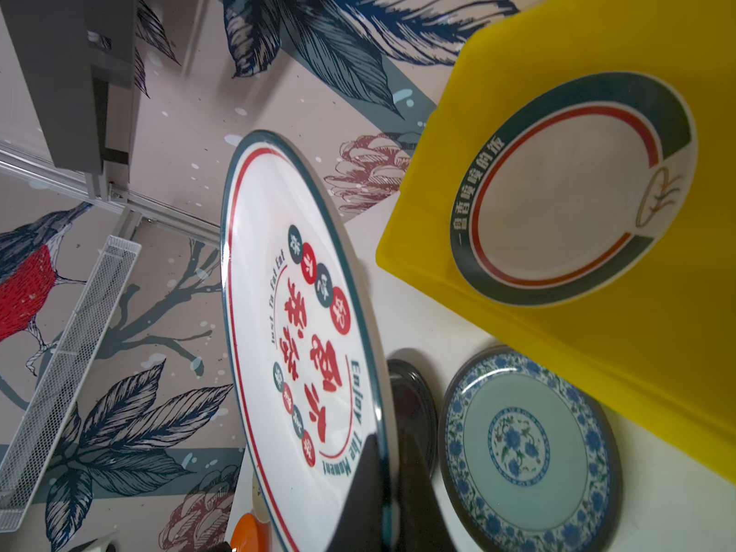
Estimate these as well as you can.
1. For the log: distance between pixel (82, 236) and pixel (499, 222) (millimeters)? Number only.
822
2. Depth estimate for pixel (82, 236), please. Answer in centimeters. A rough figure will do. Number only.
69
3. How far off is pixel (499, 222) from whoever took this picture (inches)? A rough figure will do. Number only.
12
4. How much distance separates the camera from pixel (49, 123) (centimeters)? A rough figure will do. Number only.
28
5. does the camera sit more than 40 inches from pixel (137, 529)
nope
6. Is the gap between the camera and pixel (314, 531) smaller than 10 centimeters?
nope
